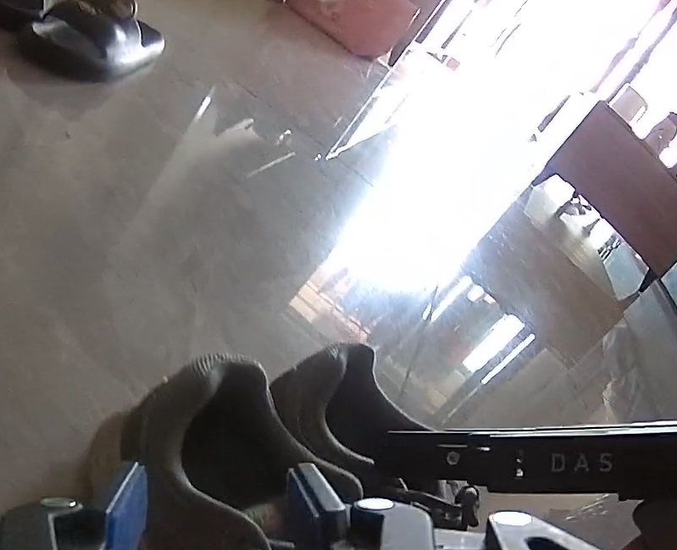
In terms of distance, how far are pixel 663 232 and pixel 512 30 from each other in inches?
68.96

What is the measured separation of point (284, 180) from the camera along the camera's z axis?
0.71 m

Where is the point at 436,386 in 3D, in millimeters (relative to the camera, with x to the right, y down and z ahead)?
(93, 102, 582)

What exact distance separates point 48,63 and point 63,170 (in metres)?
0.20

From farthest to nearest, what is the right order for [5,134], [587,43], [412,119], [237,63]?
[587,43] > [412,119] > [237,63] > [5,134]

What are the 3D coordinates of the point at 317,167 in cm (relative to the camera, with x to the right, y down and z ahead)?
(-2.5, -13.9, 81.2)

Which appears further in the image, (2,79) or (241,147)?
(241,147)

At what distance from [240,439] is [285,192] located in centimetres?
45.5

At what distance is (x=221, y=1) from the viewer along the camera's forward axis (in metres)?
1.32

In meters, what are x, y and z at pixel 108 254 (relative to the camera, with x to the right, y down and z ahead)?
(-0.155, -0.015, 0.410)

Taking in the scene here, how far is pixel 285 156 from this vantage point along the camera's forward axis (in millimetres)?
770

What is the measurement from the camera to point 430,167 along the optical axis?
126.9 centimetres

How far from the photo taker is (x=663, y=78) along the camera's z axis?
3.35m

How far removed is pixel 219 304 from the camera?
44.8 centimetres

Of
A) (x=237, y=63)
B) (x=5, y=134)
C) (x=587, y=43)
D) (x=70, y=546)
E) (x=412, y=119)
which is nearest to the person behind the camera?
(x=70, y=546)

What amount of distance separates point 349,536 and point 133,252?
36.5 cm

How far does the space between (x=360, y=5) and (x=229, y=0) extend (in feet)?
1.68

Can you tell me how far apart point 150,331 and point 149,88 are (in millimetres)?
400

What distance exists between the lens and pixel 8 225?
364mm

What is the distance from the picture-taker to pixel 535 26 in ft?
10.66

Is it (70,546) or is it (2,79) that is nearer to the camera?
(70,546)

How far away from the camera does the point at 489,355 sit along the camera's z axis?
2.411 ft

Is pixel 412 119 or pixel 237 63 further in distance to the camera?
pixel 412 119
